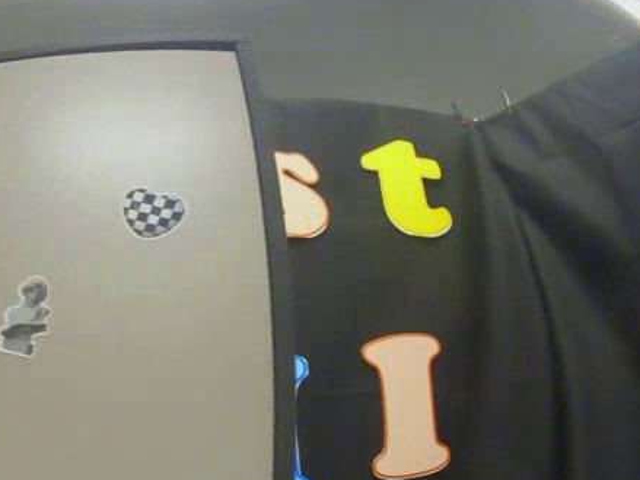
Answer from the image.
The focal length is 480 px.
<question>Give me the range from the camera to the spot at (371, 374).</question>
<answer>I'd say 82.5cm.</answer>
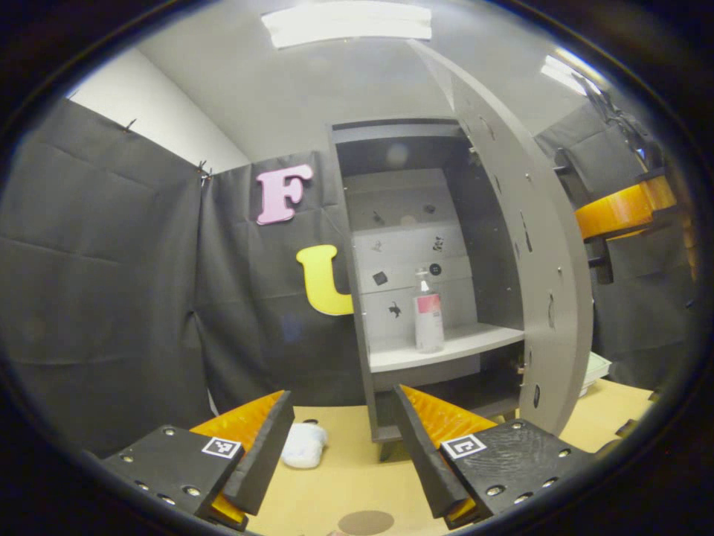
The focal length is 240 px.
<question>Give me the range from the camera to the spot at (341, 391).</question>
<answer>I'd say 92.7cm.</answer>
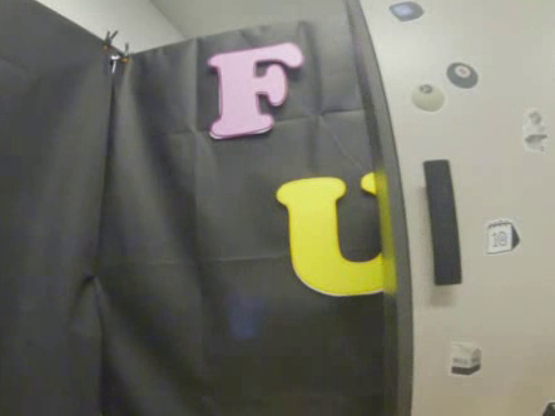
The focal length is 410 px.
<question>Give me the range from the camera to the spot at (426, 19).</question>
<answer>I'd say 51.3cm.</answer>
